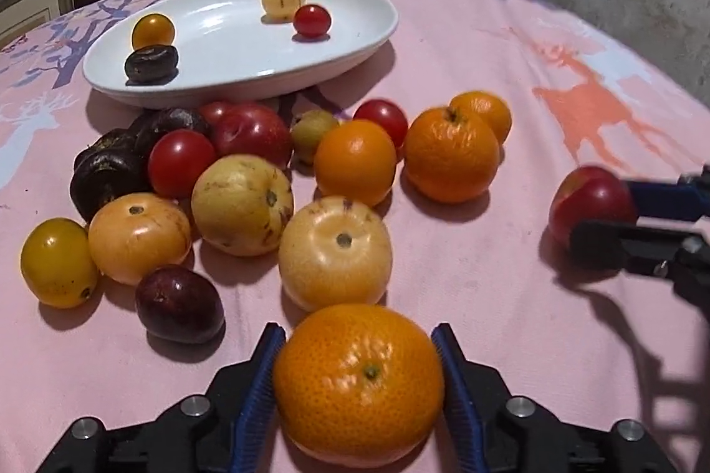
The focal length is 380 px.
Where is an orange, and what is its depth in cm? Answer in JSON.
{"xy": [356, 376], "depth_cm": 8.6}
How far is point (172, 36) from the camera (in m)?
0.26
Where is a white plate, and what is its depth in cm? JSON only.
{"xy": [232, 55], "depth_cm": 26.6}
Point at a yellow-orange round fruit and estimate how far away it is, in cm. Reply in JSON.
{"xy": [336, 255], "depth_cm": 12.3}
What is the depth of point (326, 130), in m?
0.18
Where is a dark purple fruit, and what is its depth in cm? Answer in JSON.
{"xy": [180, 306], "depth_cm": 11.4}
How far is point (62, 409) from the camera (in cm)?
10.3
